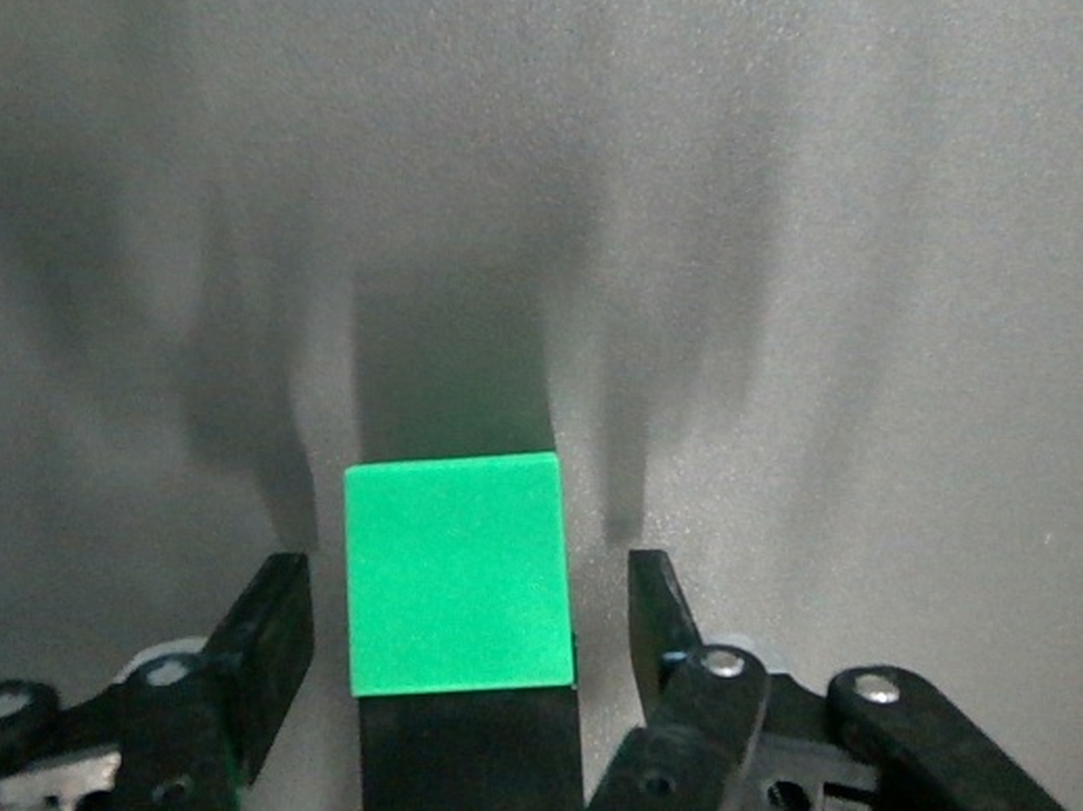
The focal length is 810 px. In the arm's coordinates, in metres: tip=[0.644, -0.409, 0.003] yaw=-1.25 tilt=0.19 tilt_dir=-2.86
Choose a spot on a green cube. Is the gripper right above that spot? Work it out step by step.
Green cube: at (456, 569)
Where the gripper would land: (470, 624)
Error right in the picture ≈ 0.001 m
Error up in the picture ≈ 0.031 m
Picture right, in the arm's axes = (cos(yaw), sin(yaw)) = (cos(-1.25), sin(-1.25)) = (0.315, -0.949)
Picture up, in the arm's axes = (-sin(yaw), cos(yaw)) = (0.949, 0.315)
Move = error right · picture right + error up · picture up = 0.001 · (0.315, -0.949) + 0.031 · (0.949, 0.315) = (0.030, 0.009) m
Goal = tip + move = (0.644, -0.409) + (0.030, 0.009) = (0.674, -0.400) m
Distance to move = √(0.030² + 0.009²) = 0.031 m
Lined up (within 0.02 m)? 0.031 ≥ 0.02, so no
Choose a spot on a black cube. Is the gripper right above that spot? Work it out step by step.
Black cube: at (473, 753)
Where the gripper would land: (470, 624)
Error right in the picture ≈ 0.003 m
Error up in the picture ≈ 0.002 m
Picture right, in the arm's axes = (cos(yaw), sin(yaw)) = (cos(-1.25), sin(-1.25)) = (0.315, -0.949)
Picture up, in the arm's axes = (-sin(yaw), cos(yaw)) = (0.949, 0.315)
Move = error right · picture right + error up · picture up = 0.003 · (0.315, -0.949) + 0.002 · (0.949, 0.315) = (0.003, -0.002) m
Goal = tip + move = (0.644, -0.409) + (0.003, -0.002) = (0.647, -0.411) m
Distance to move = √(0.003² + (-0.002)²) = 0.004 m
Lined up (within 0.02 m)? 0.004 < 0.02, so yes
